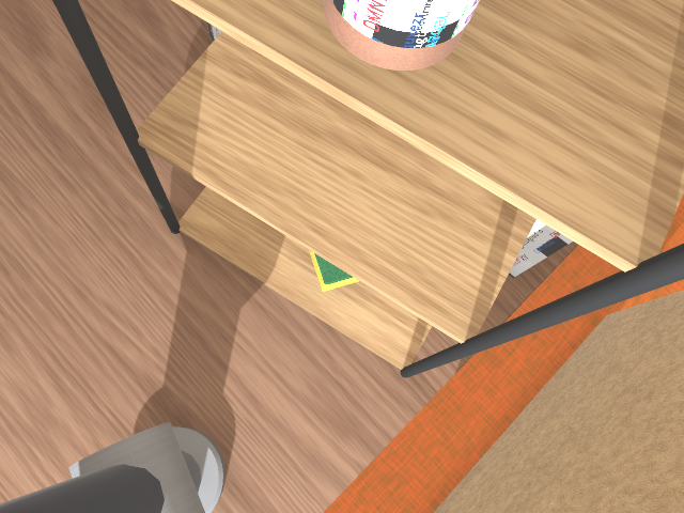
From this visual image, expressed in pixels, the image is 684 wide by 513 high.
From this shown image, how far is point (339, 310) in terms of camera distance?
632 mm

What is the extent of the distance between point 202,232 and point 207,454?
0.25 metres

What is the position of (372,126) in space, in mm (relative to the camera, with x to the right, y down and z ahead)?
(26, -111, 468)

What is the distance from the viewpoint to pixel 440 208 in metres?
0.45

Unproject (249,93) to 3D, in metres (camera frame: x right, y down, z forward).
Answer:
(-0.078, -0.138, 0.463)

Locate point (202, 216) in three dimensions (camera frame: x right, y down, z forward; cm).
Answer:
(-16.4, -4.7, 64.5)

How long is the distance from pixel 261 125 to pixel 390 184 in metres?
0.12

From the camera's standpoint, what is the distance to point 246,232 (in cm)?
64.6

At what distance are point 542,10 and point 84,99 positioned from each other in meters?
0.59

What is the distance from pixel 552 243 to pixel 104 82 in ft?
1.45

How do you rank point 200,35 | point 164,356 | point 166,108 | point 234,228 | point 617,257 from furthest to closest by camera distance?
point 200,35 > point 234,228 > point 164,356 > point 166,108 > point 617,257

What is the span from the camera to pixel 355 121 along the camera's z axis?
0.47 meters

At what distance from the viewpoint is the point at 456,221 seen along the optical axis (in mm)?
452

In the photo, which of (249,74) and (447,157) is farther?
(249,74)

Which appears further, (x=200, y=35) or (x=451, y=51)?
(x=200, y=35)

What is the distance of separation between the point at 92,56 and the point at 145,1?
18.33 inches

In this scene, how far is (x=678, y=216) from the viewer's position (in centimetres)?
147.1

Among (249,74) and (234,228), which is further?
(234,228)

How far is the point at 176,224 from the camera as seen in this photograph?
622 mm

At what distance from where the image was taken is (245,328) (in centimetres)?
62.1

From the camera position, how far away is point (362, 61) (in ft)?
0.78

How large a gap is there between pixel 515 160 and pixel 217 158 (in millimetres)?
276

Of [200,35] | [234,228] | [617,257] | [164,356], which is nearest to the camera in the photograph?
[617,257]
